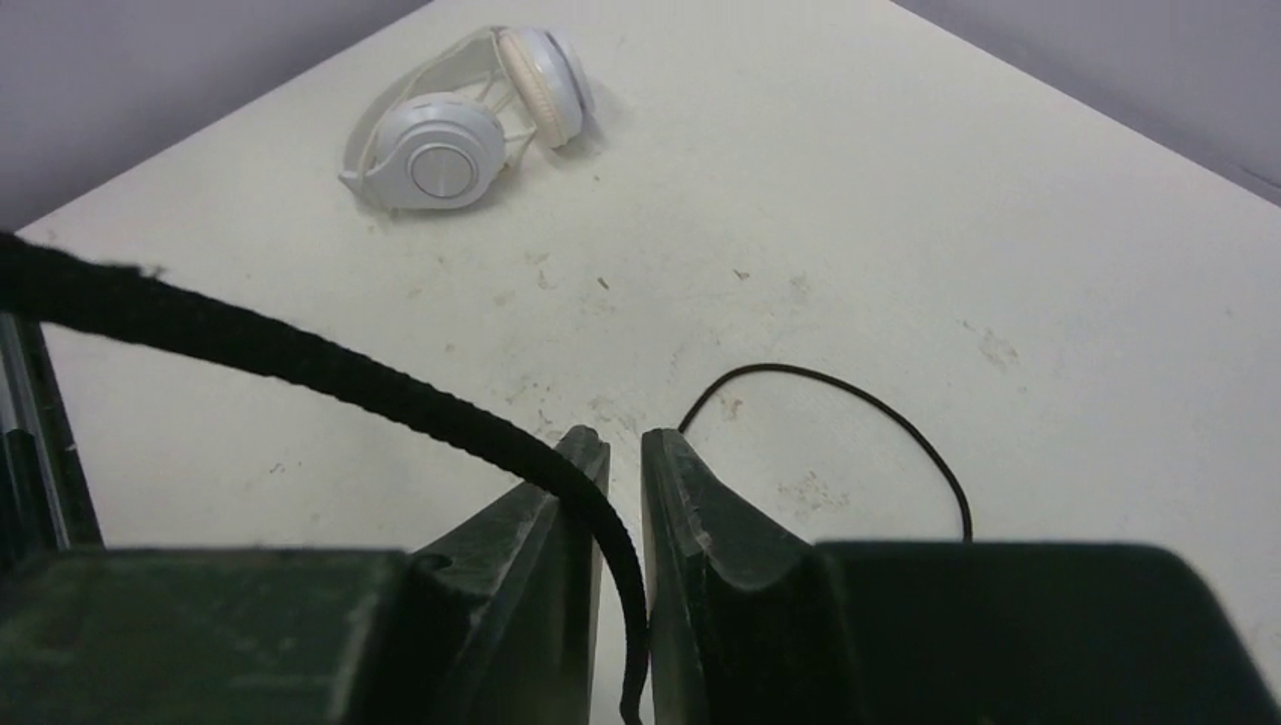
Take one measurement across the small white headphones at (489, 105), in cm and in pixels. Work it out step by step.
Physical size: about 18.6 cm
Opposite edges: (354, 192), (573, 53)
Size in the image = sqrt((573 - 354)^2 + (192 - 53)^2) = 259 px
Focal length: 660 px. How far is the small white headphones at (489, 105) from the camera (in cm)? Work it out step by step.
Distance = focal length * physical size / size in the image = 660 * 18.6 / 259 = 47.4 cm
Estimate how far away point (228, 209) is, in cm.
53.2
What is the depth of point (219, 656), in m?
0.03
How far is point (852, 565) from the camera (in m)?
0.03
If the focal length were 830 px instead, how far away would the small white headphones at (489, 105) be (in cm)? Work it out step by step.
Distance = focal length * physical size / size in the image = 830 * 18.6 / 259 = 59.6 cm
